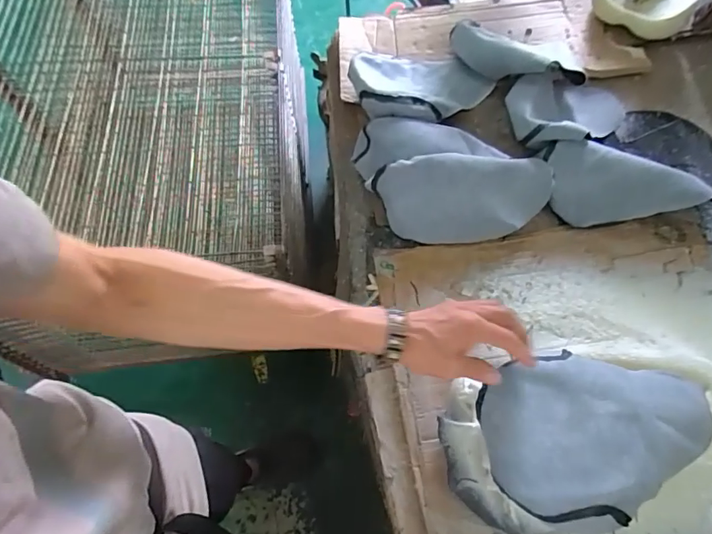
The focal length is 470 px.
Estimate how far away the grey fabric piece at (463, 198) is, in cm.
78.2
